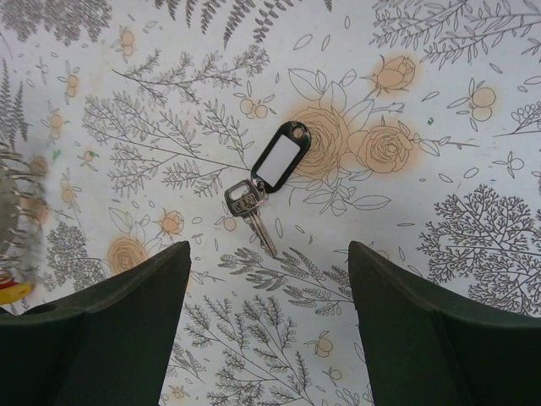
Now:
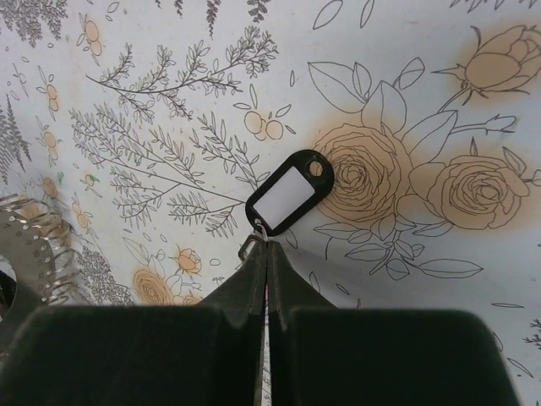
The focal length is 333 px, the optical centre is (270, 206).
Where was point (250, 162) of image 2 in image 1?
[240, 135]
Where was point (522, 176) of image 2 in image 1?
[408, 137]
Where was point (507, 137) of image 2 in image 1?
[399, 115]
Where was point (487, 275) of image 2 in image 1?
[393, 204]
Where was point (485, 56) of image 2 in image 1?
[387, 70]
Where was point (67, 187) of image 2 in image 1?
[60, 164]
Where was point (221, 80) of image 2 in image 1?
[226, 77]
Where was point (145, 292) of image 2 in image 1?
[119, 261]
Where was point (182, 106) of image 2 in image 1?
[192, 94]
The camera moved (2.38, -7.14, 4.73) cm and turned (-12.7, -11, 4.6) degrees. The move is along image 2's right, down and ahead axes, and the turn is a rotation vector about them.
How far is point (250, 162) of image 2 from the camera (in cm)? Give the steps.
Match in image 1: (240, 135)
Lens distortion: small
With the camera's turn undone = (240, 135) rotated by (12.7, 11, -4.6) degrees = (295, 53)
Parallax in y = 53 - 162 = -109 px
Pixels from centre = 53 - 206 = -153 px
Depth = (focal length * move down - pixels from centre * move ahead) / parallax = (333 * (-7.14) - (-153) * 4.73) / (-109) = (-2377.62 - (-723.69)) / (-109) = -1653.93 / (-109) = 15.2 cm
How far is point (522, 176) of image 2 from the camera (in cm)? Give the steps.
Match in image 1: (408, 137)
Lens distortion: small
With the camera's turn undone = (408, 137) rotated by (12.7, 11, -4.6) degrees = (496, 25)
Parallax in y = 25 - 176 = -151 px
Pixels from centre = 25 - 206 = -181 px
Depth = (focal length * move down - pixels from centre * move ahead) / parallax = (333 * (-7.14) - (-181) * 4.73) / (-151) = (-2377.62 - (-856.13)) / (-151) = -1521.49 / (-151) = 10.1 cm
